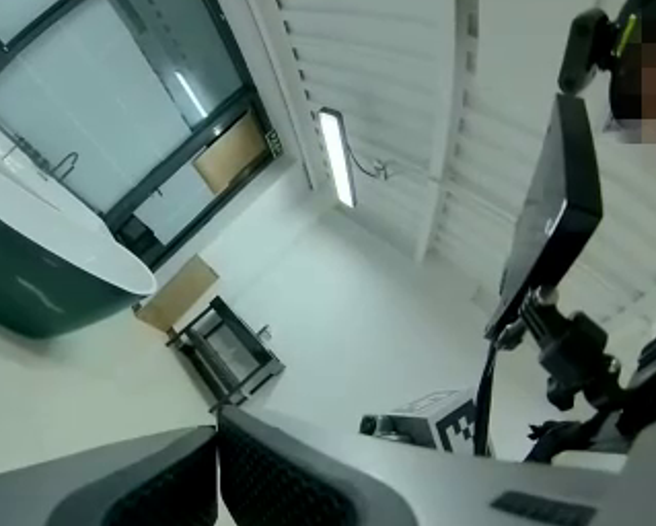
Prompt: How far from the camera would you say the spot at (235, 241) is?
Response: 3505 millimetres

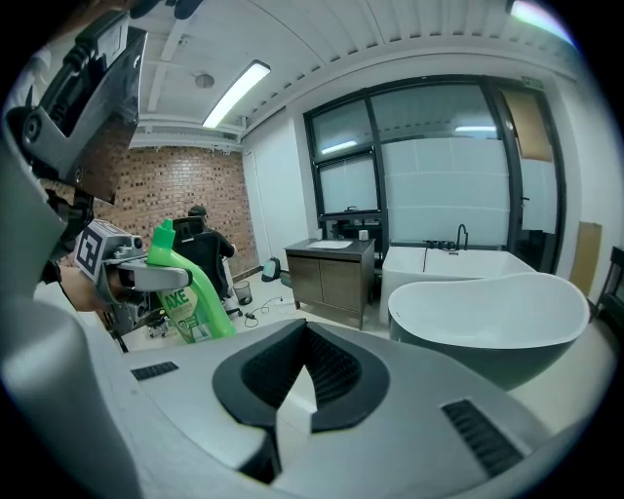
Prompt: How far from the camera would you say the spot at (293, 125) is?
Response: 1637 millimetres

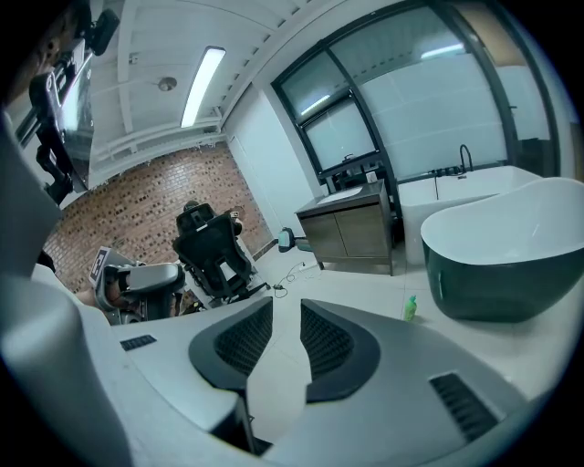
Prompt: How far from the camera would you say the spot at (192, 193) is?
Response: 1911 millimetres

